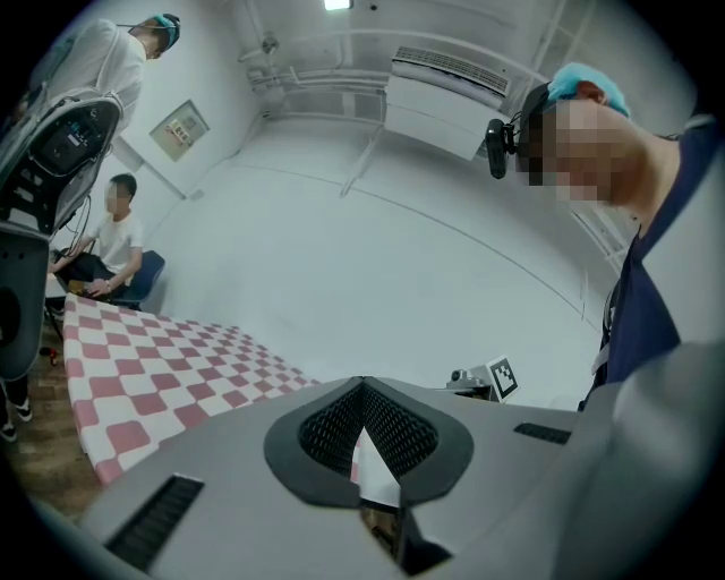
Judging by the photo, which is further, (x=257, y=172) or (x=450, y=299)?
(x=257, y=172)

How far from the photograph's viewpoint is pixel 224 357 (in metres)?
0.611

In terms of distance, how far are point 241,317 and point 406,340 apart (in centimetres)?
112.4

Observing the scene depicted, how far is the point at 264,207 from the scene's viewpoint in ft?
4.189

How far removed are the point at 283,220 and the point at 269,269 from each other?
1.366 feet

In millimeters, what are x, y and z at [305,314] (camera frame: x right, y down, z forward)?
(-363, 155, 1052)

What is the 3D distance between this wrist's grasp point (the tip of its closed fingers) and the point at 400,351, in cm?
95.4

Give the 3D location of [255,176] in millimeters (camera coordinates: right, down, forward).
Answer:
(-1099, -1176, 1399)

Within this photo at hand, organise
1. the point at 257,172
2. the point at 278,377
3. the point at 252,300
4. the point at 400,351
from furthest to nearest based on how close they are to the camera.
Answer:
the point at 257,172
the point at 252,300
the point at 400,351
the point at 278,377

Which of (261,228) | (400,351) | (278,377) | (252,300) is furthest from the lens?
(261,228)

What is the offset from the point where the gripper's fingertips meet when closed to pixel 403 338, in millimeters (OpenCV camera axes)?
(244, 239, 889)

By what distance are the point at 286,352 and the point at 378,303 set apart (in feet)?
2.199

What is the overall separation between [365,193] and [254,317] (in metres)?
1.253

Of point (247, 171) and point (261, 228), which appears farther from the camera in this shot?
point (247, 171)

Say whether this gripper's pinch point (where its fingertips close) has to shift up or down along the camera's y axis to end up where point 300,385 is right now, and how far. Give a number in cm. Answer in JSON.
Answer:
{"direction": "down", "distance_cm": 43.6}

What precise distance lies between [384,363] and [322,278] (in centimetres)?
66.4

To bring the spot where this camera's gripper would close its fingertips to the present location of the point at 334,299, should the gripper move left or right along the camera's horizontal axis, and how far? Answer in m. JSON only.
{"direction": "left", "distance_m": 0.182}

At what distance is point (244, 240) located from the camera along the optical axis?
3.956 ft

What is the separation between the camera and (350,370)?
965 mm

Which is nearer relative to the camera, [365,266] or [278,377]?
[278,377]

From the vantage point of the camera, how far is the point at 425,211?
1.203 m

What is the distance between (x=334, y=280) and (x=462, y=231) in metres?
1.019

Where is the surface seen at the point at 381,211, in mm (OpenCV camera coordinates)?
(142, -595, 1214)

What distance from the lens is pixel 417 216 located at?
3.914 feet

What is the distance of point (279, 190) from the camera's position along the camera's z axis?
51.83 inches

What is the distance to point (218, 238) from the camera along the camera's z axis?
1.230 m

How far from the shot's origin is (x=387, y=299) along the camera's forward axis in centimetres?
105.6
